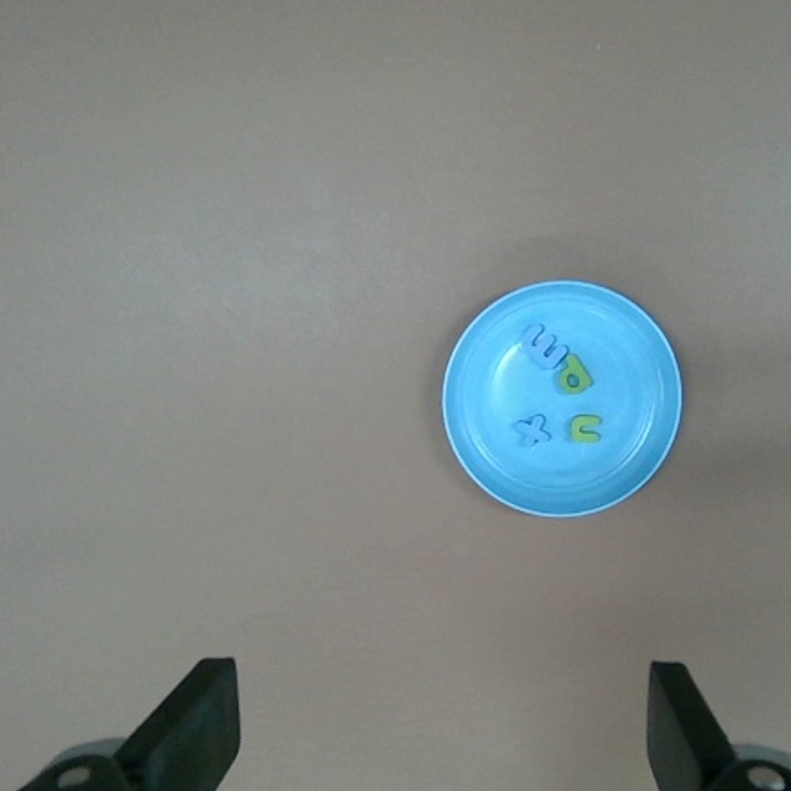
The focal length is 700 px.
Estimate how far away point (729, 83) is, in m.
0.558
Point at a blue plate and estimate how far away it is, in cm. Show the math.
Pixel: (562, 377)
Edge pixels: (443, 399), (680, 399)
Span in the image = 680 - 443 = 237 px
True span ~ 19.9 cm
Depth = focal length * true span / span in the image = 700 * 19.9 / 237 = 58.8 cm
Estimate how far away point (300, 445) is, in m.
0.623
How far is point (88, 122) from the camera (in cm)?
57.7
